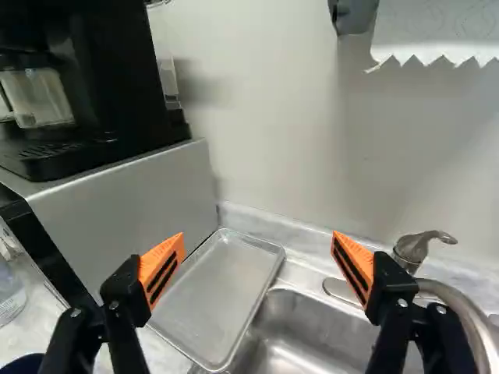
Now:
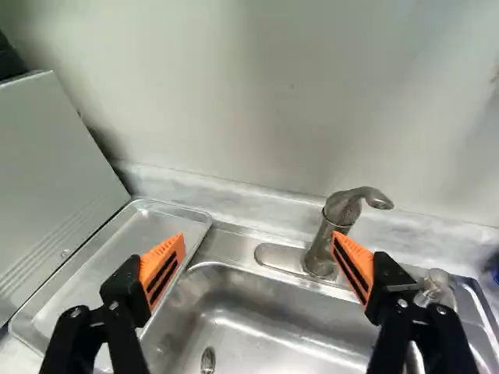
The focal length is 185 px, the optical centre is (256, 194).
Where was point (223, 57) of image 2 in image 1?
[319, 140]
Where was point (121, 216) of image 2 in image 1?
[209, 242]
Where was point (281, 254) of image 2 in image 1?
[348, 289]
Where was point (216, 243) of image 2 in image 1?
[289, 273]
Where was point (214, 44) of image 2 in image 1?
[315, 133]
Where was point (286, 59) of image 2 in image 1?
[365, 144]
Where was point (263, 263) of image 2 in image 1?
[330, 294]
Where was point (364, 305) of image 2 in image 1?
on the gripper
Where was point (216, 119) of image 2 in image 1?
[303, 176]
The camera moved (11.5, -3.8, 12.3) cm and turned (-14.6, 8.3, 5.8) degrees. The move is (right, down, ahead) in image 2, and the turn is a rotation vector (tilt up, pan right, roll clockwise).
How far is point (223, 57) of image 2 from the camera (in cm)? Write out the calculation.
Match in image 1: (319, 140)
Lens distortion: small
Without the rotation = (319, 140) rotated by (14.6, -8.3, -5.8) degrees = (287, 81)
Shift in x = 287 − 223 = 64 px
Pixels from centre = 287 − 256 = 31 px
Depth = (focal length × move right − pixels from centre × move ahead) ÷ shift = (185 × 11.5 − 31 × 12.3) ÷ 64 = (2127.5 − 381.3) ÷ 64 = 1746.2 ÷ 64 = 27.3 cm
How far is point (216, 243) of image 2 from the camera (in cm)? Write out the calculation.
Match in image 1: (289, 273)
Lens distortion: small
Without the rotation = (289, 273) rotated by (14.6, -8.3, -5.8) degrees = (265, 219)
Shift in x = 265 − 216 = 49 px
Pixels from centre = 265 − 256 = 9 px
Depth = (focal length × move right − pixels from centre × move ahead) ÷ shift = (185 × 11.5 − 9 × 12.3) ÷ 49 = (2127.5 − 110.7) ÷ 49 = 2016.8 ÷ 49 = 41.2 cm
